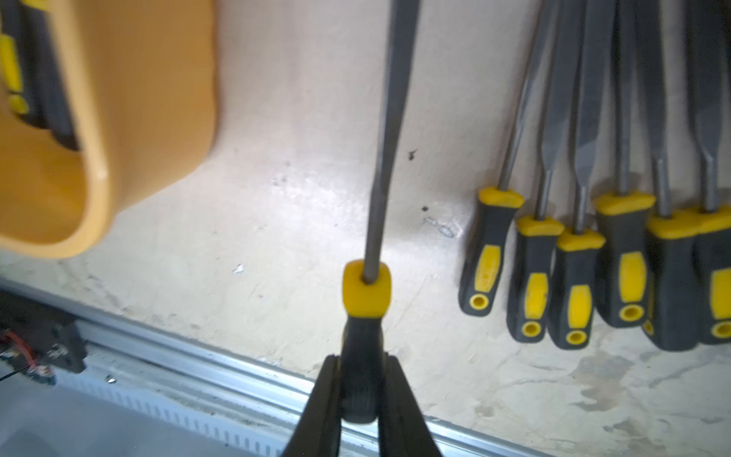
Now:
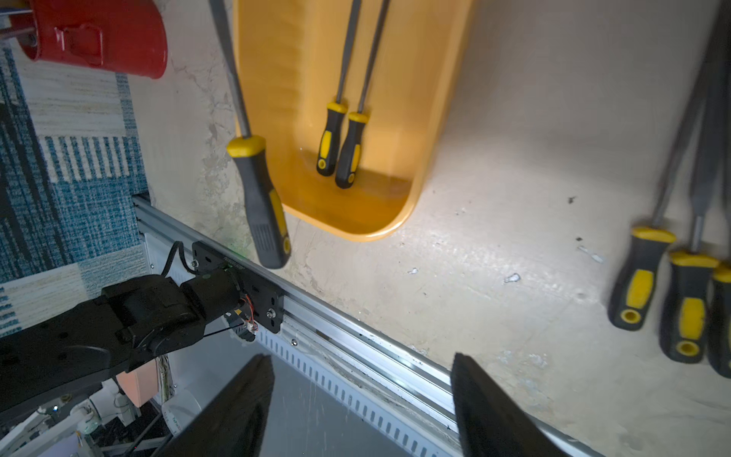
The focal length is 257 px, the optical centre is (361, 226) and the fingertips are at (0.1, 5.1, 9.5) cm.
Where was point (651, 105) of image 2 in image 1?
[490, 5]
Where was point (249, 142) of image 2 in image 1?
out of view
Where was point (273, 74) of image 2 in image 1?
out of view
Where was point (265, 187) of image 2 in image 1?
out of view
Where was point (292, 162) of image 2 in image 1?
out of view
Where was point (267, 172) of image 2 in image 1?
out of view
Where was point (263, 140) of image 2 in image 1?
out of view
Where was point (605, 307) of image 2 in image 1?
[456, 289]
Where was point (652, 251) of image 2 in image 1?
[499, 220]
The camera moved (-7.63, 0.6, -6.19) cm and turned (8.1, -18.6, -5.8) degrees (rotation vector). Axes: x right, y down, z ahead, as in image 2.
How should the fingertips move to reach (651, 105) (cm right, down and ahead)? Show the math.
Same point in image 1: (490, 5)
Lens distortion: small
With the camera's turn undone = (490, 5) rotated by (-8.1, 18.6, 5.8) degrees = (620, 35)
Disparity in y = 35 − 105 = -70 px
Pixels from centre = 35 − 226 = -191 px
Depth = (focal length × move down − pixels from centre × move ahead) / disparity = (257 × 0.6 − (-191) × (-6.19)) / (-70) = (154.2 − 1182.29) / (-70) = -1028.09 / (-70) = 14.7 cm
Right of the camera ≈ 16.7 cm
Down from the camera ≈ -6.5 cm
Offset = (right, down, depth) − fingertips = (16.7, -6.5, 14.7) − (0.1, 5.1, 9.5) = (16.6, -11.6, 5.2) cm
If I closed now, would that point be between the fingertips? no
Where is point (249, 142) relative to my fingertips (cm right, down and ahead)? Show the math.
Same point in image 1: out of view, so can't triangulate
Depth ≈ 10.9 cm
Right of the camera ≈ -4.8 cm
Down from the camera ≈ -3.3 cm
Offset = (right, down, depth) − fingertips = (-4.8, -3.3, 10.9) − (0.1, 5.1, 9.5) = (-4.9, -8.4, 1.4) cm
If I closed now, would that point be between the fingertips? no
